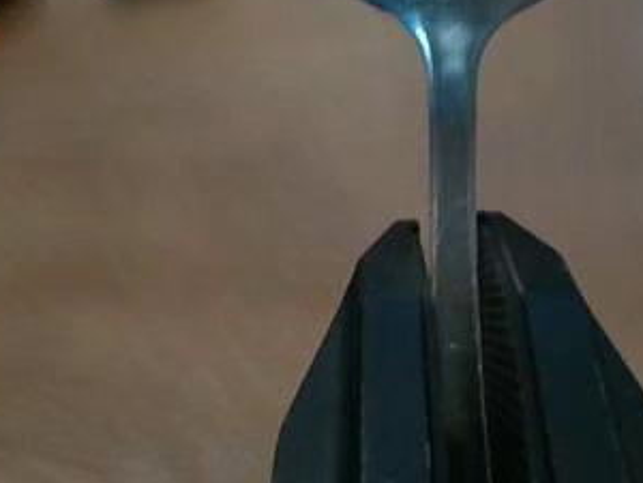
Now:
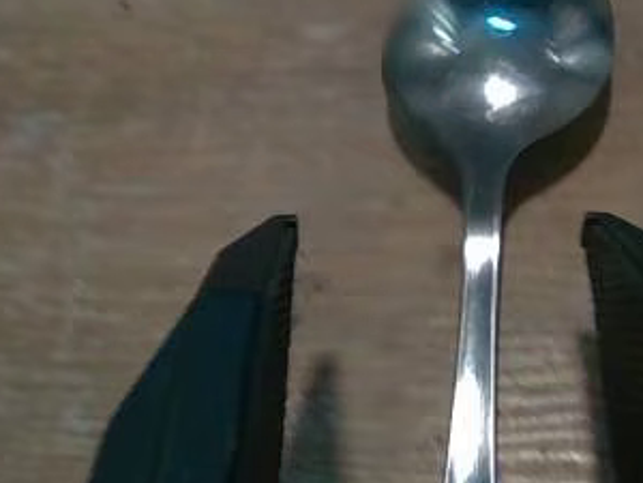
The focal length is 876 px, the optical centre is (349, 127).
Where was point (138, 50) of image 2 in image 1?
hidden
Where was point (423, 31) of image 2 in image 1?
hidden
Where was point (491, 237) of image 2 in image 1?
hidden
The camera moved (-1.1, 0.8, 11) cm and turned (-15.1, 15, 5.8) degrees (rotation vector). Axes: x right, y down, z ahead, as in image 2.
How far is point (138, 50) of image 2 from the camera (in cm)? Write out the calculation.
In image 1: hidden, so can't triangulate
Estimated depth ≈ 16.8 cm
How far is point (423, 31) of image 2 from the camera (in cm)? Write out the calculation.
In image 1: hidden, so can't triangulate
Estimated depth ≈ 13.8 cm
